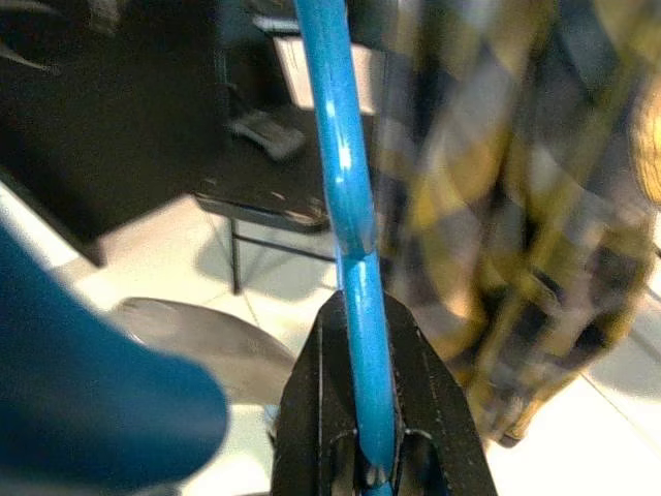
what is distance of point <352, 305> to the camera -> about 67 mm
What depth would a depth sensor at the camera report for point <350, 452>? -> about 66 mm
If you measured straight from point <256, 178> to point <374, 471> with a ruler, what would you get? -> about 801 mm
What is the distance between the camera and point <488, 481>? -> about 60 mm
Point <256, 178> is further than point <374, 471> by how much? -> about 767 mm
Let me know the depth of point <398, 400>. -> about 69 mm
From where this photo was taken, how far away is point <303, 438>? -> about 65 mm
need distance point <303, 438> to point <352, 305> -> about 22 mm
